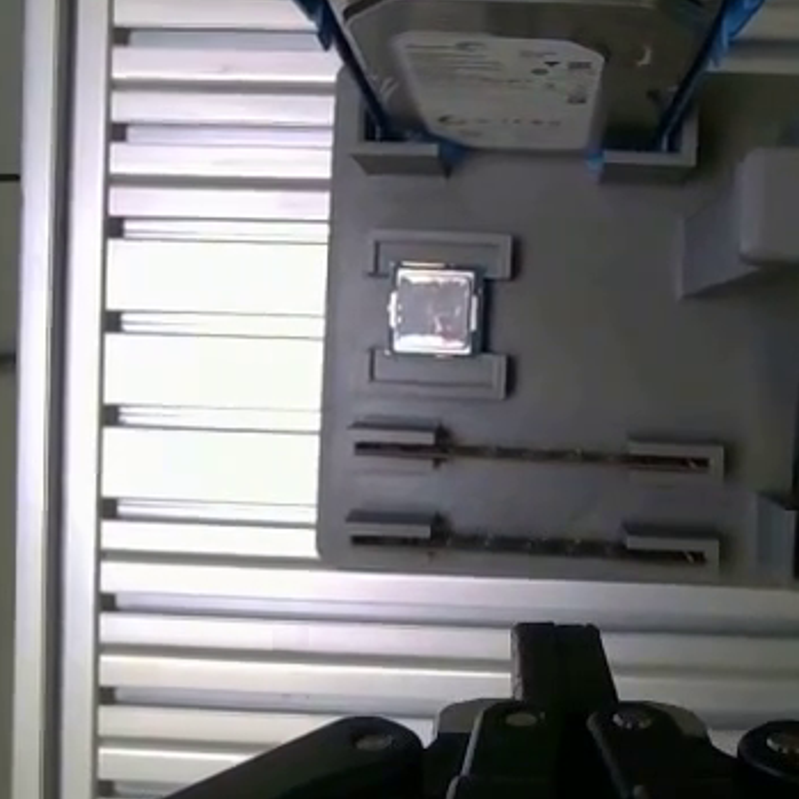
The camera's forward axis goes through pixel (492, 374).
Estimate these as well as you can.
Give me the signed offset of the small square silver processor chip from the camera along each of the axes x right, y down, z forward, in centimeters.
=> (-2.3, -3.0, 35.3)
